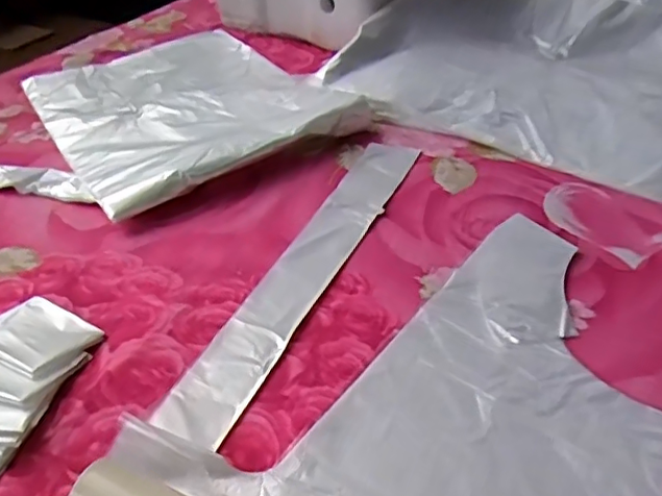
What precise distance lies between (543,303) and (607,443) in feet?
0.39

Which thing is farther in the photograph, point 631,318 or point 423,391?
point 631,318

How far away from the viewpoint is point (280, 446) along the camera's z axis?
0.39 meters

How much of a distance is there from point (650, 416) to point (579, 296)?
11.2 centimetres

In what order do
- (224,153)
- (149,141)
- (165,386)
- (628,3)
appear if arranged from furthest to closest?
1. (628,3)
2. (149,141)
3. (224,153)
4. (165,386)

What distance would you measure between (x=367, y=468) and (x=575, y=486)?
124 mm

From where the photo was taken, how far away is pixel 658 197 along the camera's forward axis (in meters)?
0.57

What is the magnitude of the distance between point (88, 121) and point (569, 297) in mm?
553

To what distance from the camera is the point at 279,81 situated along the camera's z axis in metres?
0.76

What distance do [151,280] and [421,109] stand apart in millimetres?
351

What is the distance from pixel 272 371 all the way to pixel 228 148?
257 mm

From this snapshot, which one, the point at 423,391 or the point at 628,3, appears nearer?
the point at 423,391

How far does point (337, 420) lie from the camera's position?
1.299 ft

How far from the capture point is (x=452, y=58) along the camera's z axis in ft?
2.35

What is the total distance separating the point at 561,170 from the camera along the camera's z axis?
601 mm

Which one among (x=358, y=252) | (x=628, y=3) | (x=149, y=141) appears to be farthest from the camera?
(x=628, y=3)

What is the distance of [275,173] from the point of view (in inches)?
24.00

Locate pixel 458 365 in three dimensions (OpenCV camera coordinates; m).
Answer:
(0.091, 0.083, 0.429)

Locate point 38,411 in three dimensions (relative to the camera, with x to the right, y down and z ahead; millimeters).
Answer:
(-192, 107, 395)

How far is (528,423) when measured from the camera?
15.32 inches

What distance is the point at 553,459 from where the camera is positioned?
37.2 centimetres

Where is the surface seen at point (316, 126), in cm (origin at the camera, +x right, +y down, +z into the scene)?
(-1.6, -13.1, 65.2)

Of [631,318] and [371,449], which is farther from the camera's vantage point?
[631,318]
